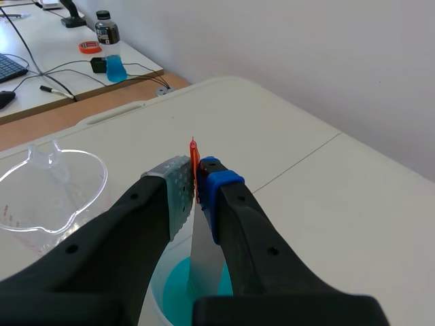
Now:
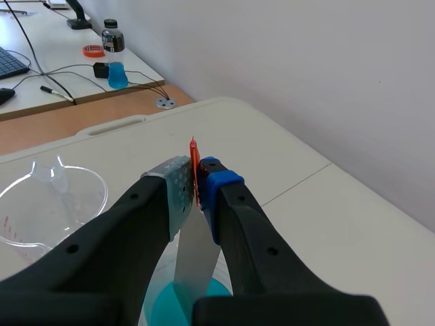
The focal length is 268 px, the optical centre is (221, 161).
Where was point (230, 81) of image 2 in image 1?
[229, 62]
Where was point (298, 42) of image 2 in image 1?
[296, 12]
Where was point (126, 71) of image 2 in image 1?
[124, 64]
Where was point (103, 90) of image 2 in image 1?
[103, 85]
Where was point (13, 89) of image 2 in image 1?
[13, 92]
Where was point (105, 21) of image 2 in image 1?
[97, 13]
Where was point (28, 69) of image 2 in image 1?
[27, 70]
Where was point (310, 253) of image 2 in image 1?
[324, 224]
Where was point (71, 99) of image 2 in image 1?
[71, 96]
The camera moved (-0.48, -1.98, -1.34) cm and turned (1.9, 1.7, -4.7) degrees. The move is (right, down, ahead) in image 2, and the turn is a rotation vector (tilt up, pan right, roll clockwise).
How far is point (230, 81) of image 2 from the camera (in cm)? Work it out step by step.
Match in image 1: (229, 62)
Lens distortion: small
Corrected for the turn = (229, 62) rotated by (-1.9, -1.7, 4.7) degrees = (229, 73)
Parallax in y = 73 - 81 = -8 px, too small to triangulate
Depth ≈ 79.2 cm
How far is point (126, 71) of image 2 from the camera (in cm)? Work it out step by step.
Match in image 1: (124, 64)
Lens distortion: small
Corrected for the turn = (124, 64) rotated by (-1.9, -1.7, 4.7) degrees = (124, 65)
Parallax in y = 65 - 71 = -6 px, too small to triangulate
Depth ≈ 103.6 cm
